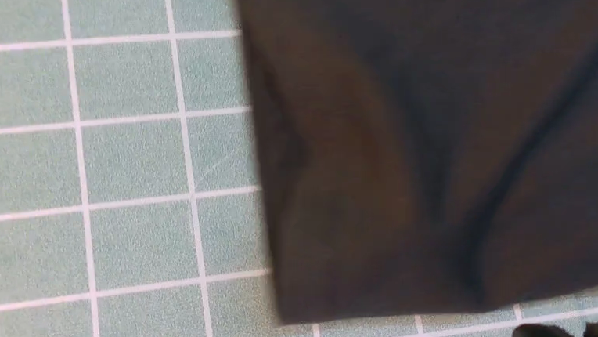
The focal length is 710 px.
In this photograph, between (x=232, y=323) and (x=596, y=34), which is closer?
(x=232, y=323)

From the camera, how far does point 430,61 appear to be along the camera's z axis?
0.351 meters

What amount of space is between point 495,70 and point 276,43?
109 millimetres

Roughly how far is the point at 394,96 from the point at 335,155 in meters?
0.042

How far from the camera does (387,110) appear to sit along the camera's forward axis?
1.127 ft

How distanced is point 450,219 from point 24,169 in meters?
0.198

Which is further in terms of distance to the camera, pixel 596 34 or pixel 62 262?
pixel 596 34

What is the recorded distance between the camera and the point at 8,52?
337mm

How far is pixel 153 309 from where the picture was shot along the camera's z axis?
31.4cm

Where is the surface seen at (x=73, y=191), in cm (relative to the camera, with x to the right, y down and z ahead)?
(-10.3, 1.1, 32.3)

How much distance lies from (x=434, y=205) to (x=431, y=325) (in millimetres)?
56

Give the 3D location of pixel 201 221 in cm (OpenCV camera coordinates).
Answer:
(-4.5, 2.4, 32.5)

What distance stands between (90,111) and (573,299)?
0.245 metres

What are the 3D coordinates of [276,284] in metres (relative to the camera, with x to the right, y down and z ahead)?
(-0.010, 0.053, 0.322)

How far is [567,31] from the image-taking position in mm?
363

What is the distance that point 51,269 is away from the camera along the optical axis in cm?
31.4

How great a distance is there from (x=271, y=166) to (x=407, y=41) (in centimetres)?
9.3

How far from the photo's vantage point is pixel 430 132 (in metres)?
0.343

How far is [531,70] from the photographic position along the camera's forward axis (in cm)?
35.5

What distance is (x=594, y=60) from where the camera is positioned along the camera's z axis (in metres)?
0.361
